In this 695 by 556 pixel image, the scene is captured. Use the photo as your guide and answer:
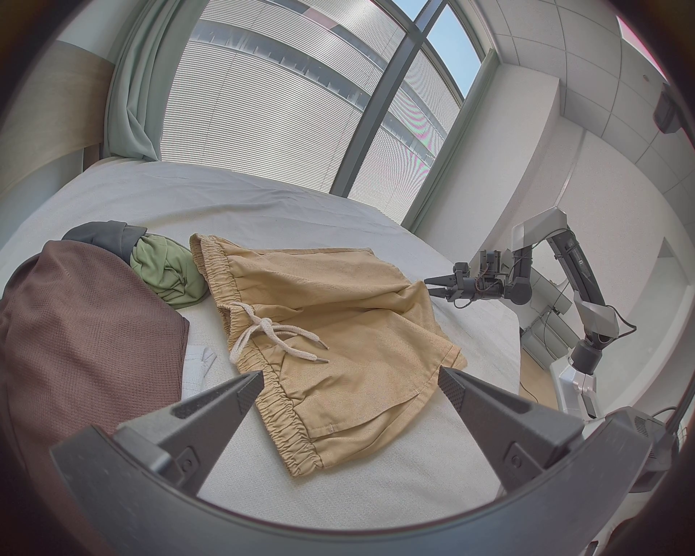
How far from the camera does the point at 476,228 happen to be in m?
1.669

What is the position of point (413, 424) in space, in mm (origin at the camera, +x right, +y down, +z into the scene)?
(84, 184, 191)

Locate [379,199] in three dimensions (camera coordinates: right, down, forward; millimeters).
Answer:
(317, -770, 1727)

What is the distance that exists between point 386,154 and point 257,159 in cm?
106.1

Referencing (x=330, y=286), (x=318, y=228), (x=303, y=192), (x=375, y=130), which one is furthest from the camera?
(x=375, y=130)

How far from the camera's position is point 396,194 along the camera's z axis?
70.79 inches

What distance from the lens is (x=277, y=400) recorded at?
0.486 ft

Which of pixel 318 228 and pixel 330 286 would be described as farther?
pixel 318 228

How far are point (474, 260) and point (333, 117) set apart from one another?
6.168ft

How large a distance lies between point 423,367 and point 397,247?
626mm

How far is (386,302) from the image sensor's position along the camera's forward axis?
1.100ft

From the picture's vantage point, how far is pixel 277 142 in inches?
38.41

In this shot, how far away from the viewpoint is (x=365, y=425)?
15.8 cm

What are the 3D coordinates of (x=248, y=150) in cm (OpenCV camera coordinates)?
(-58.6, -76.8, 90.3)

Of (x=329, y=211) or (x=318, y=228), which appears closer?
(x=318, y=228)

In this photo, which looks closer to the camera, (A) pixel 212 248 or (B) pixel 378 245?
(A) pixel 212 248

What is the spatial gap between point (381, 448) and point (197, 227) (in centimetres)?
47.8

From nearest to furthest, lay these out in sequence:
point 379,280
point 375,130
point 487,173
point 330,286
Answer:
1. point 330,286
2. point 379,280
3. point 375,130
4. point 487,173

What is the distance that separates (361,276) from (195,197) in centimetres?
50.9

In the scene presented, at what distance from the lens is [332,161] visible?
1.310m

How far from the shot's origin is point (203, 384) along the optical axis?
5.31 inches

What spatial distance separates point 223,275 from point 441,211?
2.203 m

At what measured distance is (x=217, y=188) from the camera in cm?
54.0
